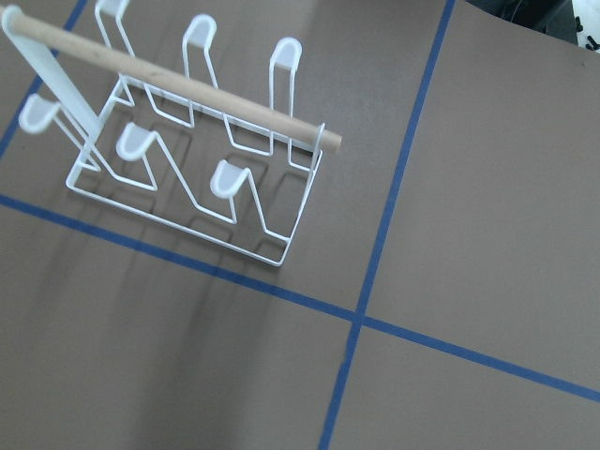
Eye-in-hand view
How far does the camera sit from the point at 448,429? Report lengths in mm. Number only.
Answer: 415
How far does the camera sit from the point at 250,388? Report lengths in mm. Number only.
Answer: 409
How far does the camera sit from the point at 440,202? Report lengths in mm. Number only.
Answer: 469
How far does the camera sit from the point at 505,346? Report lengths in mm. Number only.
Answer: 438
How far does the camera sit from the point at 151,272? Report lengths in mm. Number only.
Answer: 427
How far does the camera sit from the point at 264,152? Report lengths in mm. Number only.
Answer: 466
